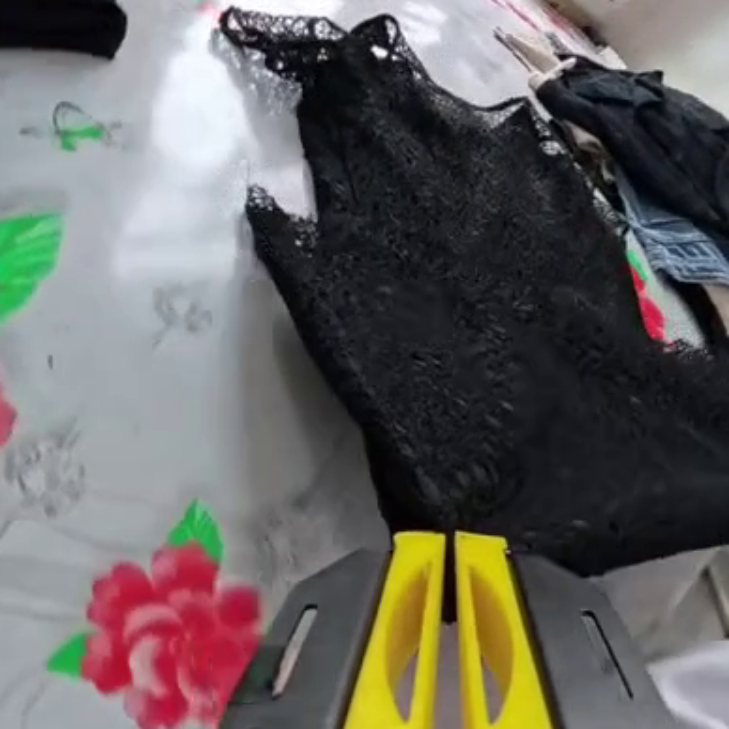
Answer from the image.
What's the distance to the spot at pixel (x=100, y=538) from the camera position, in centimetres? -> 18.5 centimetres
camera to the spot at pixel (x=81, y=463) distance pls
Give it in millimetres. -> 198 millimetres
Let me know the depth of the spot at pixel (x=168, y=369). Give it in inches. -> 9.5 inches
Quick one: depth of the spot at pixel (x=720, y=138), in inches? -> 31.6 inches
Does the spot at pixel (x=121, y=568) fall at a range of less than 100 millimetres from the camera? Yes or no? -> No
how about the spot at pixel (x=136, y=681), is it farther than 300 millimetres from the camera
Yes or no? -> No
